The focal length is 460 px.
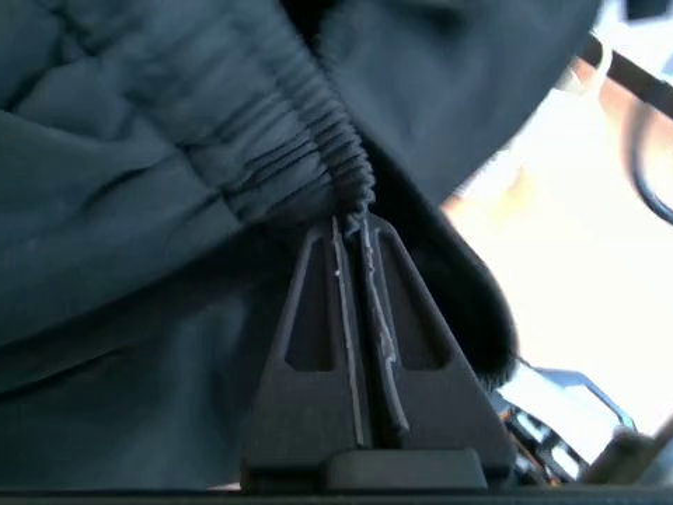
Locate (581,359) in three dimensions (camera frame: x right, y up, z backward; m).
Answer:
(0.644, -0.283, -1.235)

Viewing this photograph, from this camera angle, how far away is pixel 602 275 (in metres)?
1.30

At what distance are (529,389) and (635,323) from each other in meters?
0.51

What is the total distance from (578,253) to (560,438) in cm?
57.2

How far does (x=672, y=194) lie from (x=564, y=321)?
524mm

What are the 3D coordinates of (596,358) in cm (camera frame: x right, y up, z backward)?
(68.5, -27.9, -123.7)

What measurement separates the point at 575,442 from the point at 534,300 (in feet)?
1.40

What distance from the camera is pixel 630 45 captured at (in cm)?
138.8

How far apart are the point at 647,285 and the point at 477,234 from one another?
476mm

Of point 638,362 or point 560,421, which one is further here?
point 638,362

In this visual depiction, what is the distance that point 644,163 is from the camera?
4.620 ft

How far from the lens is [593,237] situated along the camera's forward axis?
1.34 metres

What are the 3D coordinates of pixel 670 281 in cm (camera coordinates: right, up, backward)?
(92.1, -7.9, -130.1)

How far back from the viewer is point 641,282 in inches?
51.13

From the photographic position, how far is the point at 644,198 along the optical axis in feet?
4.52

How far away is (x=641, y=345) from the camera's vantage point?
1.25m

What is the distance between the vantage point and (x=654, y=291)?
129.1cm

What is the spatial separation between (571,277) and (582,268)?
4.2cm

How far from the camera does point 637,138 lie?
4.707ft

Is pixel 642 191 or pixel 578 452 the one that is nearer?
pixel 578 452
